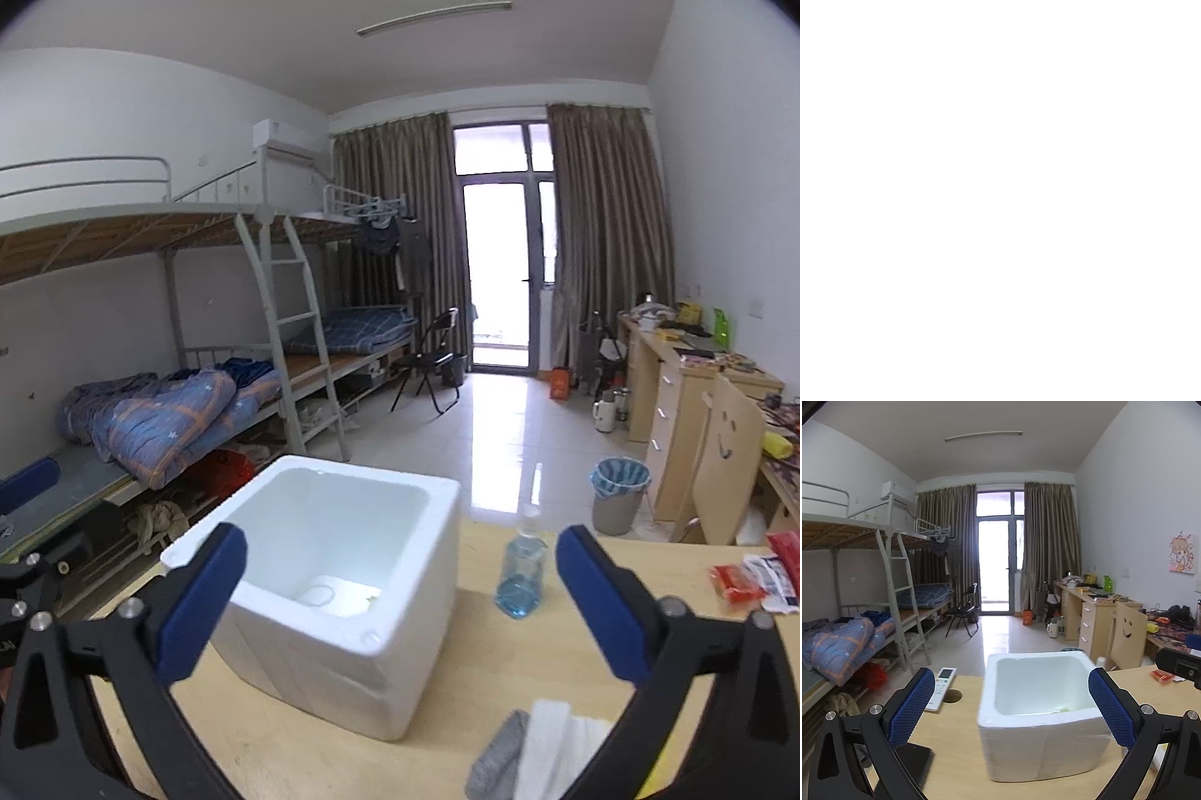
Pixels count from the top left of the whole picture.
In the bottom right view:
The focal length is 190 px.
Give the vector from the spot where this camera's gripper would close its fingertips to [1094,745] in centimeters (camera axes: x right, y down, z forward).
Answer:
(11.4, 14.4, 4.3)

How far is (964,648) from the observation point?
236.4cm

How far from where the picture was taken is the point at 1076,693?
0.943 ft

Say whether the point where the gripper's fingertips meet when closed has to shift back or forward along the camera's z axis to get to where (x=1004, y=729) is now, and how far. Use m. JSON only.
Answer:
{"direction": "forward", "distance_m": 0.033}

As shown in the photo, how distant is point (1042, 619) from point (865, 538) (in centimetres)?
304.1

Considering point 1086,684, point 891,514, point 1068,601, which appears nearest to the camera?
point 1086,684

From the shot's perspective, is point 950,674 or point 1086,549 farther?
point 1086,549

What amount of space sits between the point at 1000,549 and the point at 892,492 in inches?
93.06

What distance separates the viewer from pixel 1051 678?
31.4cm

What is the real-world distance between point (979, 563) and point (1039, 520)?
4.707 ft

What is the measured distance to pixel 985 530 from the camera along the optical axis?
143.50 inches

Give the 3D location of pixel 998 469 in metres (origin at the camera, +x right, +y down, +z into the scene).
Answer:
(-0.089, -2.700, 3.213)

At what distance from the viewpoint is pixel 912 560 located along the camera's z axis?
11.662ft

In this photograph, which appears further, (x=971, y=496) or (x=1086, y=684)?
(x=971, y=496)

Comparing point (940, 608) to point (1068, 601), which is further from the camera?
point (940, 608)

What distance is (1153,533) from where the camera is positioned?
4.041ft

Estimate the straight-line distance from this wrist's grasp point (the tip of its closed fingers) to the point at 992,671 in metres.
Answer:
0.16

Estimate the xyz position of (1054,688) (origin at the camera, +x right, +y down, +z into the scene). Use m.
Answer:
(0.099, 0.164, 0.317)

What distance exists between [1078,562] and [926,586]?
2923mm

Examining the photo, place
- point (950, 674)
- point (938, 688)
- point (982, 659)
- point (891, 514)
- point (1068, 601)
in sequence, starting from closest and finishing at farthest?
point (938, 688) < point (950, 674) < point (891, 514) < point (982, 659) < point (1068, 601)

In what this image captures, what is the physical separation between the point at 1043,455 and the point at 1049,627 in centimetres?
301.8

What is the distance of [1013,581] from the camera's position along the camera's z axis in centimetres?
375.5

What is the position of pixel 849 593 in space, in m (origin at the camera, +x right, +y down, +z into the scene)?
(-2.039, -0.140, 1.940)

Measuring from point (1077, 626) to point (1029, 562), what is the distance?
5.156 feet

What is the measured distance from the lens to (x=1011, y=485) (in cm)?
334.0

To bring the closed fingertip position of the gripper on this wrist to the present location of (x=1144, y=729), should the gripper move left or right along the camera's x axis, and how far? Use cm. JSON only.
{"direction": "right", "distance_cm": 5.1}

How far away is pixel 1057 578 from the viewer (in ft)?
11.45
